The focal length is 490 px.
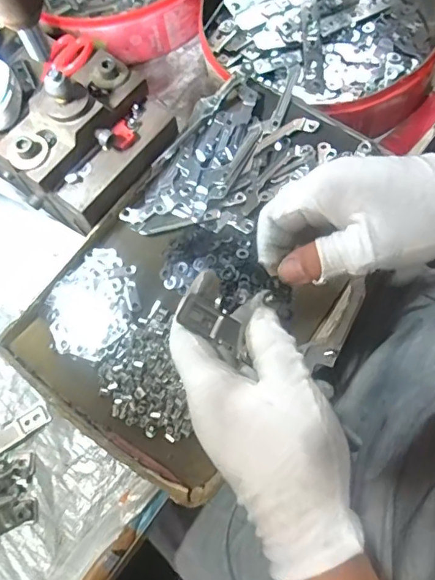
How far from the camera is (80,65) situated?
0.39 meters

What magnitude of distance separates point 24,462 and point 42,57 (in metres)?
0.31

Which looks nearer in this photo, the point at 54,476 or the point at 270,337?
the point at 270,337

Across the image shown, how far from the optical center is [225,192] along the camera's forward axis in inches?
15.48

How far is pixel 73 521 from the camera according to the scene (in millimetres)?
385

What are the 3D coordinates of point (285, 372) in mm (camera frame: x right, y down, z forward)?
(35, 42, 247)

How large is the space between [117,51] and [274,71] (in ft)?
0.56

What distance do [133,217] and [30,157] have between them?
8.7cm

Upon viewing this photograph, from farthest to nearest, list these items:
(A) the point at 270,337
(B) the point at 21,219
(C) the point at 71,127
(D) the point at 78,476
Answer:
(B) the point at 21,219
(D) the point at 78,476
(C) the point at 71,127
(A) the point at 270,337

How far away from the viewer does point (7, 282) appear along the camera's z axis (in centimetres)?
46.3

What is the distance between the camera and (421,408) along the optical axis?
0.39 metres

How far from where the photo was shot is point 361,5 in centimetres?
53.1

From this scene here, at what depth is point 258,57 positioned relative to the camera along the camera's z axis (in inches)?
19.52

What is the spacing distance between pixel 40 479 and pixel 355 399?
0.968 ft

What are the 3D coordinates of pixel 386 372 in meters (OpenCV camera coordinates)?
(0.174, 0.085, 0.498)

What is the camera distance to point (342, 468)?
233 mm

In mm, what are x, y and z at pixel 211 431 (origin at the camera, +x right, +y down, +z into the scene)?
(-3, 71, 244)

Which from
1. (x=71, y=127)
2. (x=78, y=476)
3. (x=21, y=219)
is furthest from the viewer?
(x=21, y=219)

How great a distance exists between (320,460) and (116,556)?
208 mm

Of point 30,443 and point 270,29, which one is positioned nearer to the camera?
point 30,443

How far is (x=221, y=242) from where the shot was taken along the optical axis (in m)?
0.38

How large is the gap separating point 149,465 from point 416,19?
53.4cm

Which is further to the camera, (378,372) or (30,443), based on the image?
(378,372)
